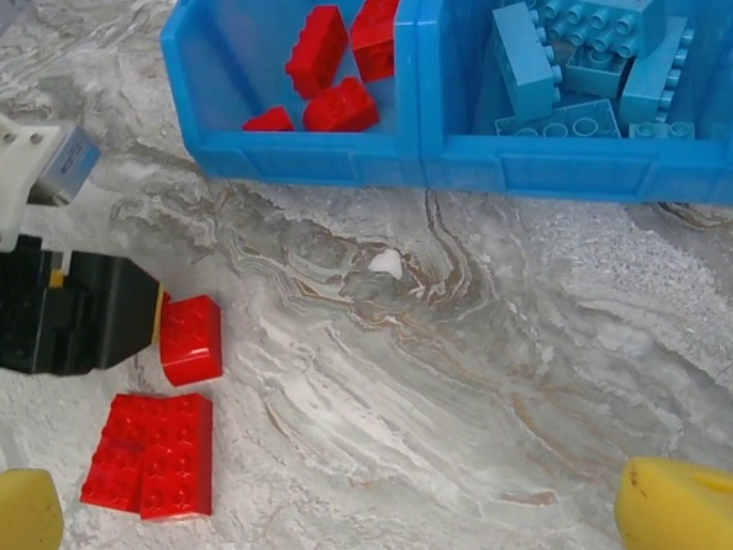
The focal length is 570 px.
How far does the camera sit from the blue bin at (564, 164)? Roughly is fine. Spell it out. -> two hundred ninety-two millimetres
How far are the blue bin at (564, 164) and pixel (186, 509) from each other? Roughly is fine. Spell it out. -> two hundred sixty millimetres
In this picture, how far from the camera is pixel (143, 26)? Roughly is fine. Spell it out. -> five hundred twenty-nine millimetres
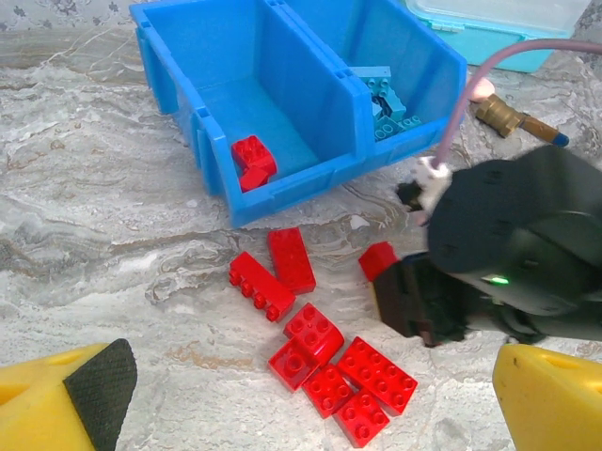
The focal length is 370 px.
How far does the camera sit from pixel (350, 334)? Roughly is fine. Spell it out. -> three hundred forty-one millimetres
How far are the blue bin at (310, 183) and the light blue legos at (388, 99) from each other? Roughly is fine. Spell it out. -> one hundred ninety-three millimetres
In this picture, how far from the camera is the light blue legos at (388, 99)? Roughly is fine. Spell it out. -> four hundred seventy-five millimetres
